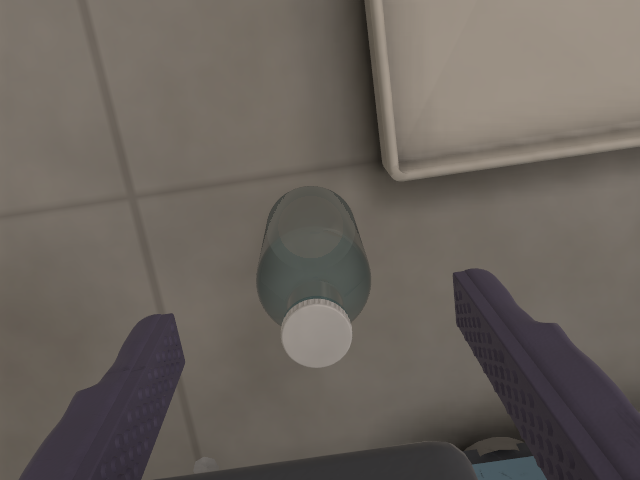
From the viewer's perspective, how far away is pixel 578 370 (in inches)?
4.25

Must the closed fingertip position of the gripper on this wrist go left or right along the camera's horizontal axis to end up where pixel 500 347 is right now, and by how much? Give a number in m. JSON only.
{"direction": "right", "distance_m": 0.041}

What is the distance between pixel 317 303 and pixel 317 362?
1.32 inches

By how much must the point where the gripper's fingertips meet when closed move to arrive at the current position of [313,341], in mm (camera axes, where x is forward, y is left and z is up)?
(134, 2, -31)

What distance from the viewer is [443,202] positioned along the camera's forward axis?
0.487 metres

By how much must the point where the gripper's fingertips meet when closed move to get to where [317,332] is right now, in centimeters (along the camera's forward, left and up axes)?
(13.2, 0.0, -2.6)

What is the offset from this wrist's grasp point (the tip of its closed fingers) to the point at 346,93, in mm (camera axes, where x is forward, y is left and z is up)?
(289, -22, 141)

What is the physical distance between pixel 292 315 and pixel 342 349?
0.033 meters

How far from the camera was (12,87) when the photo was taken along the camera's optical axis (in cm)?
44.7

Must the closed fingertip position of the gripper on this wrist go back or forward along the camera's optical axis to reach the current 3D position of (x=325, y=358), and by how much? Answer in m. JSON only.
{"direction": "forward", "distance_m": 0.137}

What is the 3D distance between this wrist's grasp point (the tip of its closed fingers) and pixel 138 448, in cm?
6.3

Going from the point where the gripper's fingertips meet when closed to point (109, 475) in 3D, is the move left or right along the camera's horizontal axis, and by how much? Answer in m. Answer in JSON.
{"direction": "left", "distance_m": 0.039}

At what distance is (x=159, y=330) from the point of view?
0.505ft

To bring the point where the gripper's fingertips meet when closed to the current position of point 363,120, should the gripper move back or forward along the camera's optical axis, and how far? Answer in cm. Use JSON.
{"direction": "forward", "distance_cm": 29.6}

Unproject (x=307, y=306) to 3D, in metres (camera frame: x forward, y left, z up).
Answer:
(0.295, 0.006, -0.034)

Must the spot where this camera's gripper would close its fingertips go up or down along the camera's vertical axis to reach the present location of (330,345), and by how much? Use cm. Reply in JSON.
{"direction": "down", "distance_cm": 3.3}

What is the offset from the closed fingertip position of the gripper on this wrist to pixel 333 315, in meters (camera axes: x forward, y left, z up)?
(0.129, -0.008, -0.017)

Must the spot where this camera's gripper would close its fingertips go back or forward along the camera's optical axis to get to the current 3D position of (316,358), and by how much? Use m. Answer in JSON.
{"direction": "forward", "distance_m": 0.137}

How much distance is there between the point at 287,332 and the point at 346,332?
3.1 centimetres

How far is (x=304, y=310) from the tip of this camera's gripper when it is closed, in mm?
129
